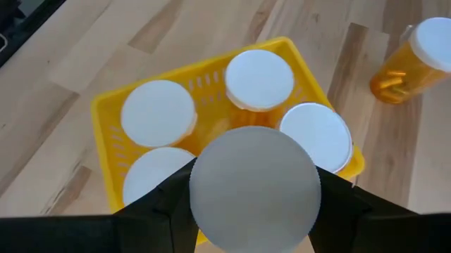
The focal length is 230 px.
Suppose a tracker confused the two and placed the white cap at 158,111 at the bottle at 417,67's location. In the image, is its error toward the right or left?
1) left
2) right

2) right

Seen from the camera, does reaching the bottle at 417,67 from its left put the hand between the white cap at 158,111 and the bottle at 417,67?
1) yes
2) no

1) yes

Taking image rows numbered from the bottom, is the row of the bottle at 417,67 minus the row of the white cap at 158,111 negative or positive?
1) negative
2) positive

2) positive

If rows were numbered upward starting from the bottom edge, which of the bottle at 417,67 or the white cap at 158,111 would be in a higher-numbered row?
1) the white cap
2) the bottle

2) the bottle

